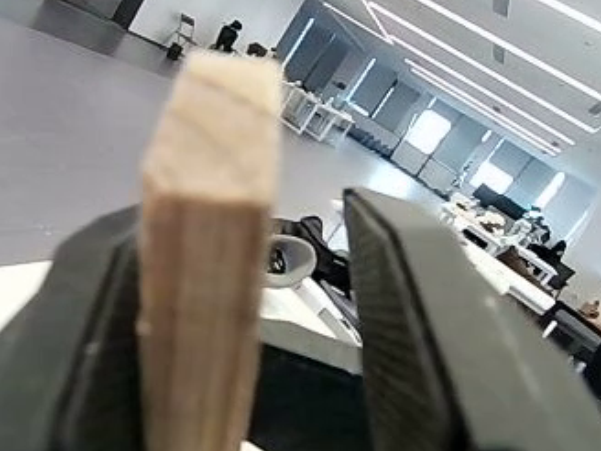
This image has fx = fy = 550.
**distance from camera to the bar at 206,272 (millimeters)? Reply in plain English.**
The camera's distance to the bar at 206,272 comes out to 72 millimeters.

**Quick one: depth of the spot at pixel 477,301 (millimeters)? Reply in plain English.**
The z-distance from the camera to the spot at pixel 477,301 is 69 millimeters.

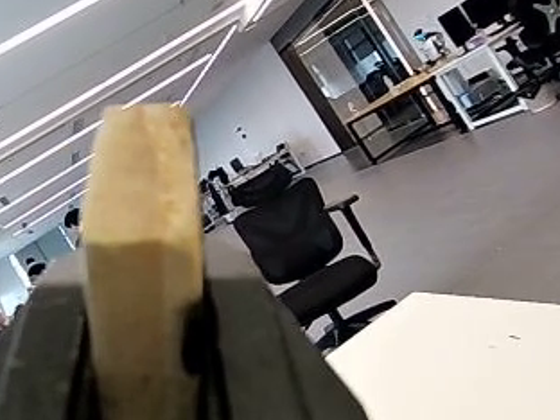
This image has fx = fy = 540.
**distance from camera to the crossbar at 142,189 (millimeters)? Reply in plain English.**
The camera's distance to the crossbar at 142,189 comes out to 71 millimeters.

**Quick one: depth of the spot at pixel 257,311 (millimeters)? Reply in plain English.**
The z-distance from the camera to the spot at pixel 257,311 is 74 millimeters.

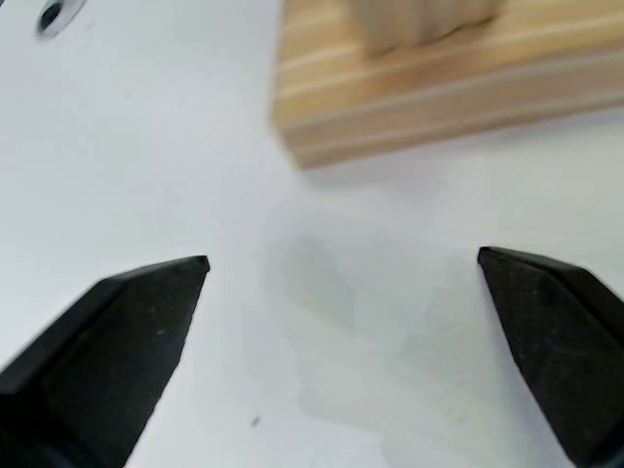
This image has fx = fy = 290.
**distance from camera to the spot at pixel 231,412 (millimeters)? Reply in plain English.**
The camera's distance to the spot at pixel 231,412 comes out to 110 millimeters.

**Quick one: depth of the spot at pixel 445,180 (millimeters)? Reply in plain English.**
The z-distance from the camera to the spot at pixel 445,180 is 113 millimeters.

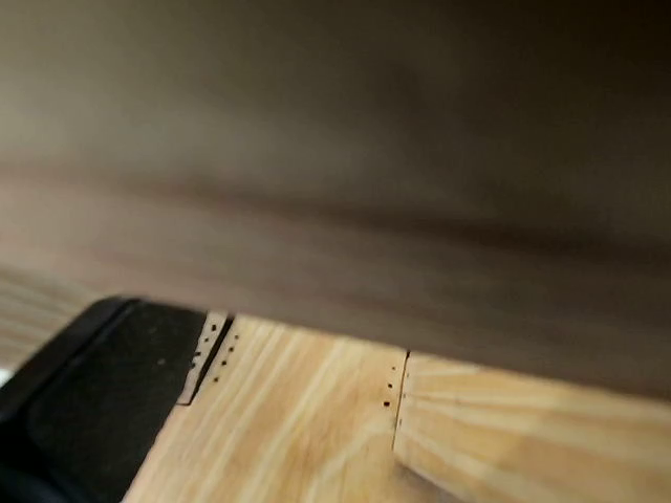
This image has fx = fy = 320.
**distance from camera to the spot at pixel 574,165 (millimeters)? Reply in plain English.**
The camera's distance to the spot at pixel 574,165 comes out to 43 millimeters.

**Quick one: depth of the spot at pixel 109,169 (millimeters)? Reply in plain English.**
The z-distance from the camera to the spot at pixel 109,169 is 54 millimeters.

